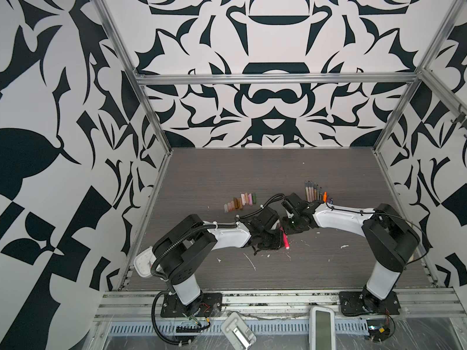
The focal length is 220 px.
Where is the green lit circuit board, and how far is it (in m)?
(378, 330), 0.711 m
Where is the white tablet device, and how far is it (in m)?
(322, 319), 0.688 m
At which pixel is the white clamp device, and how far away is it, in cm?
(233, 324), 69.9 cm
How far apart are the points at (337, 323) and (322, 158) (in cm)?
76.3
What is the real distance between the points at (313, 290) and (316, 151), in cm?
72.8
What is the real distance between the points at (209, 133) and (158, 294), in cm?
77.6
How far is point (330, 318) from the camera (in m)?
0.687
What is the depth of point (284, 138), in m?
1.232
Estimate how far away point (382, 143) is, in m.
1.219
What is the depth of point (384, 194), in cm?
105.8
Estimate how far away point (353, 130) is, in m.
1.193
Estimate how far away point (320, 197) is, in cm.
102.1
